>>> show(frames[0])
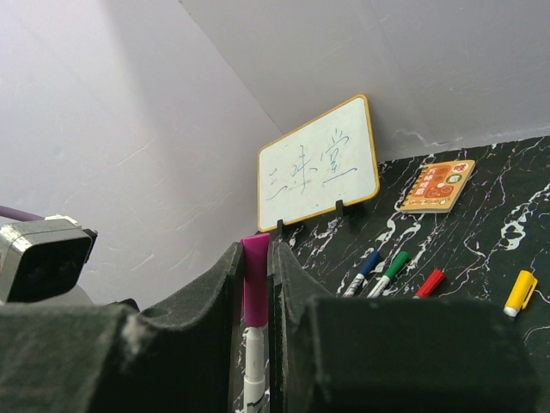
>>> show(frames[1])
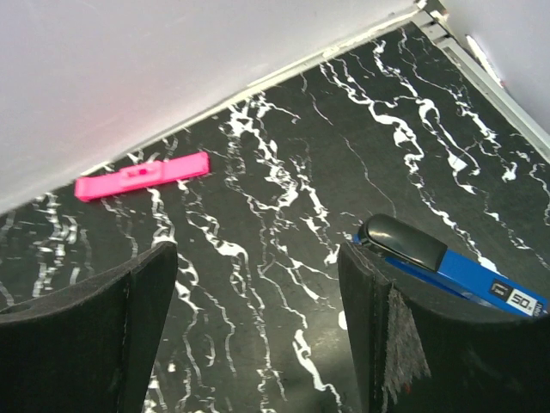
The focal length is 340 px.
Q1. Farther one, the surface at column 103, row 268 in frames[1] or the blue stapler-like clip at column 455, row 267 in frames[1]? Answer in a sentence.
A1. From the camera's viewpoint, the farther of the surface at column 103, row 268 in frames[1] and the blue stapler-like clip at column 455, row 267 in frames[1] is the surface at column 103, row 268 in frames[1].

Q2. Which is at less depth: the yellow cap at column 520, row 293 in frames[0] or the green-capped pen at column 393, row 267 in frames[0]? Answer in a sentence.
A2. Depth-wise, of the yellow cap at column 520, row 293 in frames[0] and the green-capped pen at column 393, row 267 in frames[0], the nearer is the yellow cap.

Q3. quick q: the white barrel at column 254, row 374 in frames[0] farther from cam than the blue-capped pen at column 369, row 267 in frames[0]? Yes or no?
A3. No.

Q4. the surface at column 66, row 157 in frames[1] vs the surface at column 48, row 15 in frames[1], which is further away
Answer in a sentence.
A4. Comparing how far the surface at column 66, row 157 in frames[1] and the surface at column 48, row 15 in frames[1] are from the camera, the farther is the surface at column 66, row 157 in frames[1].

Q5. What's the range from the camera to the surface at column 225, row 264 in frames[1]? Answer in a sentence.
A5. From the look of it, the surface at column 225, row 264 in frames[1] is 13.4 inches from the camera.

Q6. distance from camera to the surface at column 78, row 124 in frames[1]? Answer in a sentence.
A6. In camera coordinates, the surface at column 78, row 124 in frames[1] has a depth of 15.2 inches.

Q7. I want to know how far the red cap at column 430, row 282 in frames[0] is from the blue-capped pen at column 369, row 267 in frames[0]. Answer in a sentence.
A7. The segment joining the red cap at column 430, row 282 in frames[0] and the blue-capped pen at column 369, row 267 in frames[0] has a length of 4.0 inches.

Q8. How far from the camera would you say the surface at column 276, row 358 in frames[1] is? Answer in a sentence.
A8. In camera coordinates, the surface at column 276, row 358 in frames[1] has a depth of 11.7 inches.

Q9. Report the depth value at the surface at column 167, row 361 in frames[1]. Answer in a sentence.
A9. The depth of the surface at column 167, row 361 in frames[1] is 12.3 inches.

